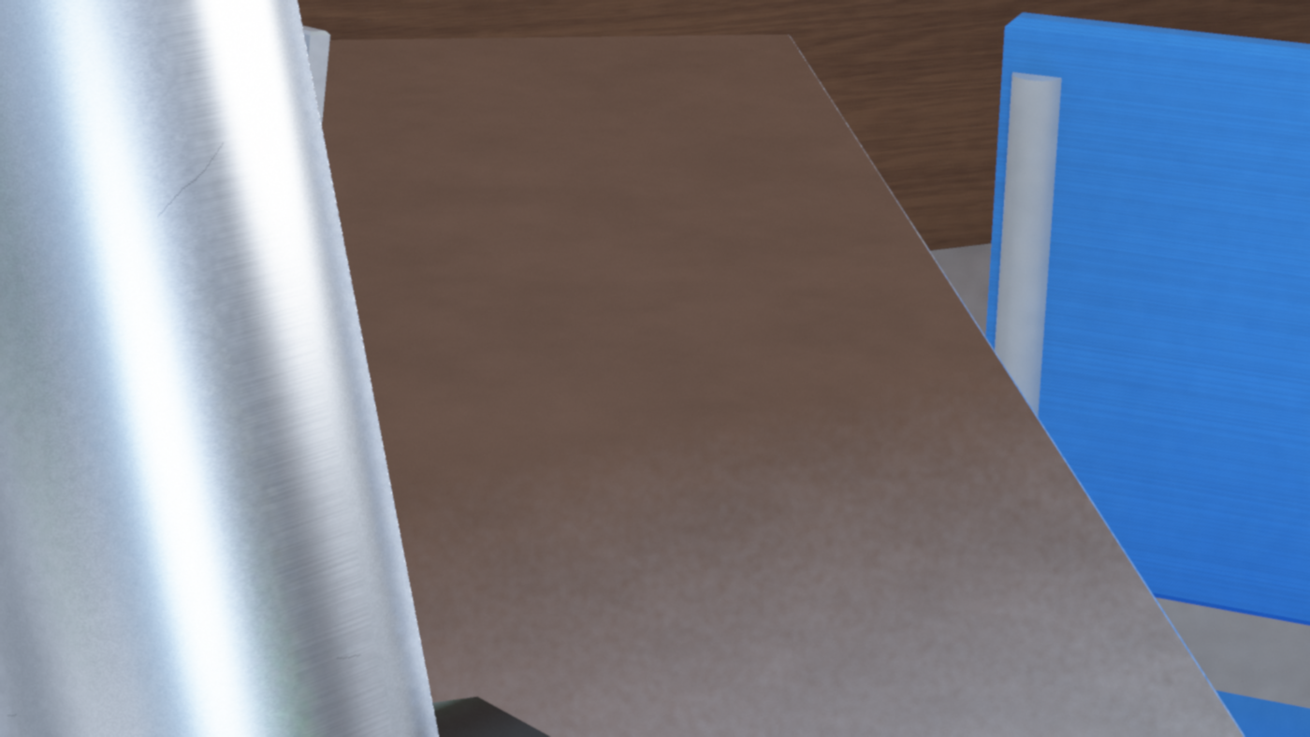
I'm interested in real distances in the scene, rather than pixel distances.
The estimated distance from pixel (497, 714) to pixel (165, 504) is 9 cm.
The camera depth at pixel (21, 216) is 44 cm.
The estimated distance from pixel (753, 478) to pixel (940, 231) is 283 cm.
